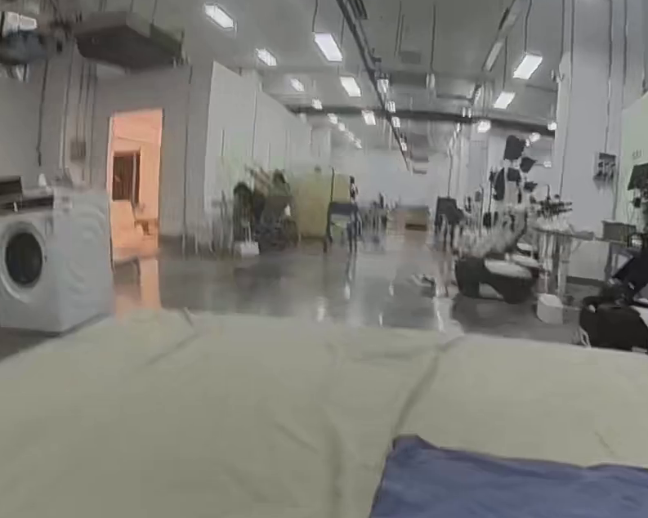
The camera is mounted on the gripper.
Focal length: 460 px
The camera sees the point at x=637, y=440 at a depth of 0.53 meters.
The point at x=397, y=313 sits 3.51 meters from the camera.
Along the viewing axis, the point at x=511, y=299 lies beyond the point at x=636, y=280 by 1.70 meters.
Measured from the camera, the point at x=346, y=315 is 3.40 meters away.
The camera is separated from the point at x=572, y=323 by 3.37 meters.
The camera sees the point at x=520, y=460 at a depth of 0.49 meters.
